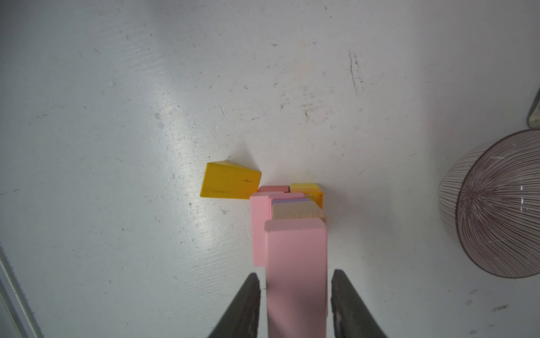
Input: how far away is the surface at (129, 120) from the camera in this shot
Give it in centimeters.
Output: roughly 19.2 cm
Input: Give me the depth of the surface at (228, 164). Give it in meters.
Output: roughly 0.173 m
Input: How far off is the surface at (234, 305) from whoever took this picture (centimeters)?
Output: roughly 7.2 cm
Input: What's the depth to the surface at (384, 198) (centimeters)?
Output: roughly 20.4 cm
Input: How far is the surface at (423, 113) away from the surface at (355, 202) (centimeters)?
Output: roughly 11.1 cm
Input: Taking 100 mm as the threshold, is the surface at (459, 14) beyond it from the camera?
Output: yes
